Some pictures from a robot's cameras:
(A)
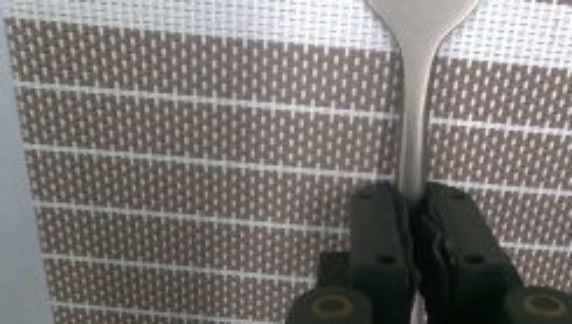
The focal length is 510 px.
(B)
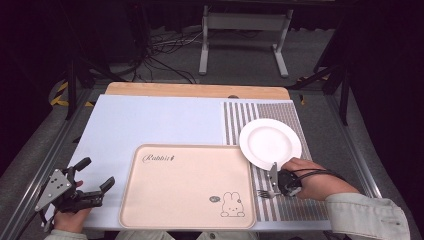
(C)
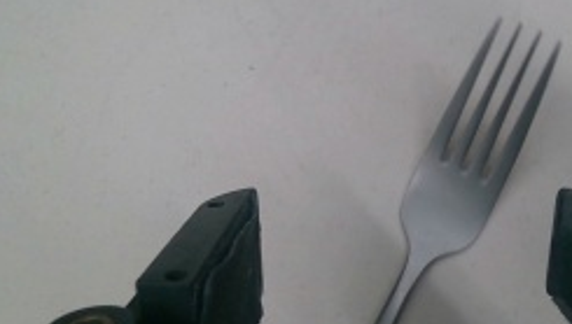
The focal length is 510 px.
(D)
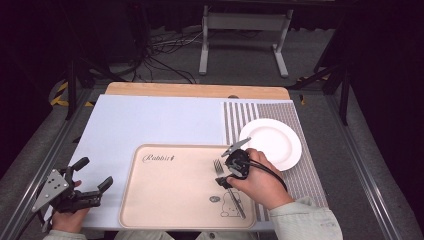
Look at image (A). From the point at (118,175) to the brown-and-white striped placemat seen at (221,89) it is one inch.
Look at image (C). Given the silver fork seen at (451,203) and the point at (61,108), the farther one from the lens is the point at (61,108).
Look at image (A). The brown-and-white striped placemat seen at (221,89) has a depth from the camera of four inches.
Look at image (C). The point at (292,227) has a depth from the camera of six inches.
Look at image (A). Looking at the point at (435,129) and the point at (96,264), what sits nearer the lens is the point at (435,129).
